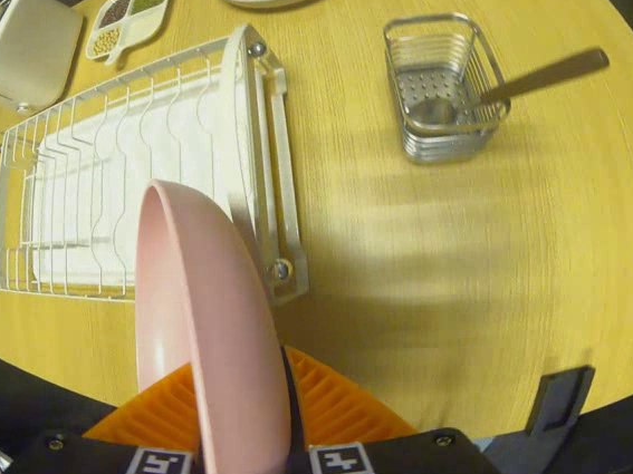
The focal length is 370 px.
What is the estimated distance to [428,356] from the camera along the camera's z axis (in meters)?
0.267

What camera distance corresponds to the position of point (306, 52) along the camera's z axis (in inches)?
13.23

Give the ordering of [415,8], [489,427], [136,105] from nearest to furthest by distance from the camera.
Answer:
[489,427] < [415,8] < [136,105]

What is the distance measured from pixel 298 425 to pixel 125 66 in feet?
1.722

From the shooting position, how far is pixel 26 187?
0.415m

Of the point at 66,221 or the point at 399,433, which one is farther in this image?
the point at 66,221

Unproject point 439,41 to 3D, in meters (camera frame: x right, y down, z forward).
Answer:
(0.109, -0.178, 0.249)

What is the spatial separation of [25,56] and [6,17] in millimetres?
89

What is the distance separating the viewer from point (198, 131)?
1.152 ft

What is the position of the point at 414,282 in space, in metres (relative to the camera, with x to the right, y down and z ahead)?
(0.078, 0.042, 0.280)

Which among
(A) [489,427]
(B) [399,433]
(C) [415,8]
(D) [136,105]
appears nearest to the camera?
(B) [399,433]

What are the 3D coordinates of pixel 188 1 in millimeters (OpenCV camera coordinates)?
(-168, -387, 396)

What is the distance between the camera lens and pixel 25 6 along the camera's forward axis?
1.021ft

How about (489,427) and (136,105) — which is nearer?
(489,427)

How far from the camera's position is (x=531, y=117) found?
0.893ft

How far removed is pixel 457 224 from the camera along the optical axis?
27.8 cm

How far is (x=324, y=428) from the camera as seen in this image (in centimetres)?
8.8

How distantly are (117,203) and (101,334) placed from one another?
0.178 m

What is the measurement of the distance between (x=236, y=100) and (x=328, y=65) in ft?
0.560

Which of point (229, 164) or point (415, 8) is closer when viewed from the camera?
point (229, 164)

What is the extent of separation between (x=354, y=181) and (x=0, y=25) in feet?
1.824

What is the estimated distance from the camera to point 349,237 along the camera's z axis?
299 mm

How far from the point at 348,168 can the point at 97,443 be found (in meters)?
0.286
